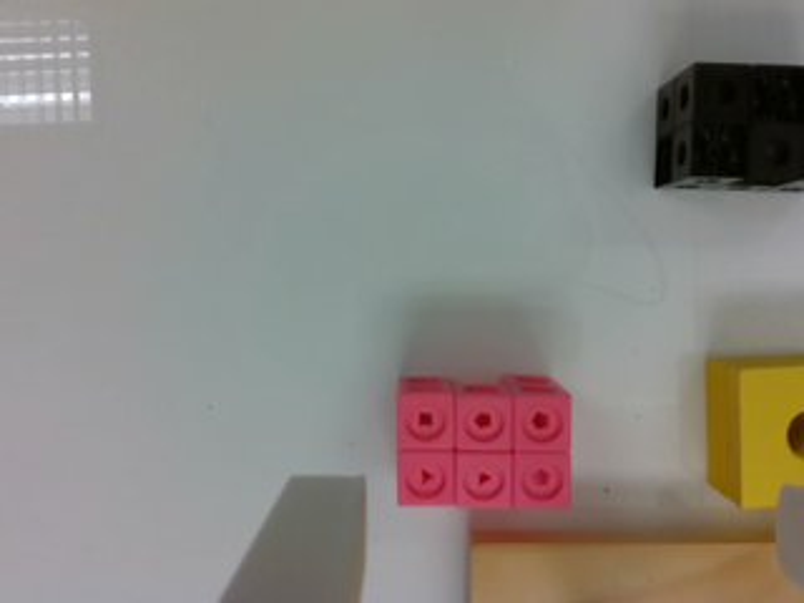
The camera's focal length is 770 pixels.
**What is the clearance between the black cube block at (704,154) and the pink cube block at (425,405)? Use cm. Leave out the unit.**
10.3

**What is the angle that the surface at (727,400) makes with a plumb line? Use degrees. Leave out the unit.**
1

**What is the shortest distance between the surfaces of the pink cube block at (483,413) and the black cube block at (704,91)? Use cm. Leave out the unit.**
11.0

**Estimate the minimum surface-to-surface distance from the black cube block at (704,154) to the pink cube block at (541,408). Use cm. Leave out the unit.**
8.0

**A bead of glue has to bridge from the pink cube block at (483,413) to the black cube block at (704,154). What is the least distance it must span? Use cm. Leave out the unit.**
9.2

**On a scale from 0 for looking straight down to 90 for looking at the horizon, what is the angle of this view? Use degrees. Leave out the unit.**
2

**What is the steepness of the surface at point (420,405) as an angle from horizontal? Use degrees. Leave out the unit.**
12

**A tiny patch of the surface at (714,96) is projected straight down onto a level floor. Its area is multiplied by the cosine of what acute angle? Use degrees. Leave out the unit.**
1

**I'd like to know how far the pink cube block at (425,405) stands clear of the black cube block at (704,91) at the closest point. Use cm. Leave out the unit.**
12.0

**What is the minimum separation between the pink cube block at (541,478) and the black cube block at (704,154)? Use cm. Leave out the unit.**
9.9

